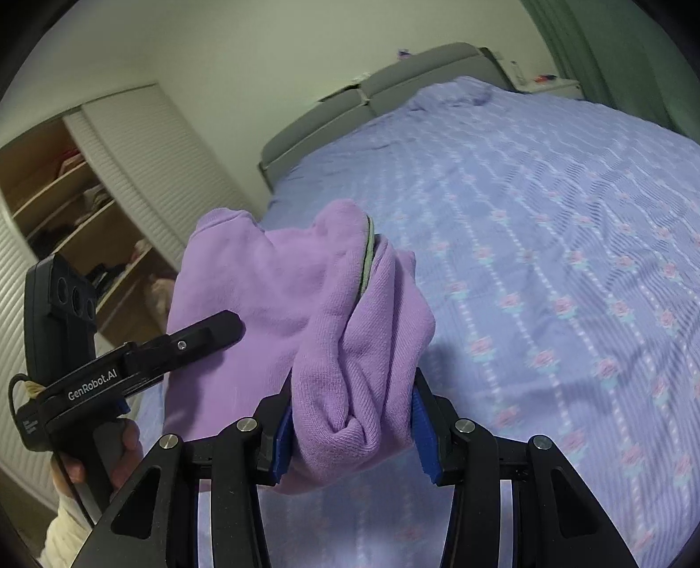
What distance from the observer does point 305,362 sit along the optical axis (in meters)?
0.093

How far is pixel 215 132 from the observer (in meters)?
1.826

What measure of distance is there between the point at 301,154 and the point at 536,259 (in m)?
1.719

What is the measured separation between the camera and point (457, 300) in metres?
0.257

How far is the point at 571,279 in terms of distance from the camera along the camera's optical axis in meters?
0.194

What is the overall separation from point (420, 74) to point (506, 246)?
1.605 m

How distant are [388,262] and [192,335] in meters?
0.115

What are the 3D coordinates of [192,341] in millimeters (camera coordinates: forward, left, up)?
(136, 91, -32)

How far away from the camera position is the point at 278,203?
4.497ft

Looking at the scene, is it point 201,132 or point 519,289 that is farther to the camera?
point 201,132

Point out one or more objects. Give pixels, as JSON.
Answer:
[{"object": "open closet", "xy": [76, 216]}]

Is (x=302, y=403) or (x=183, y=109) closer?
(x=302, y=403)

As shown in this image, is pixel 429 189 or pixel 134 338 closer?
pixel 429 189

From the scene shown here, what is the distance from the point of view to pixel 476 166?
17.75 inches

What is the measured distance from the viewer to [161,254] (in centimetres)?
136.3

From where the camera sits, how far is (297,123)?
5.292ft

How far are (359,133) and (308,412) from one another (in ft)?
5.013

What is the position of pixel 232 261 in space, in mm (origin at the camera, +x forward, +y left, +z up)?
(174, 80, 16)
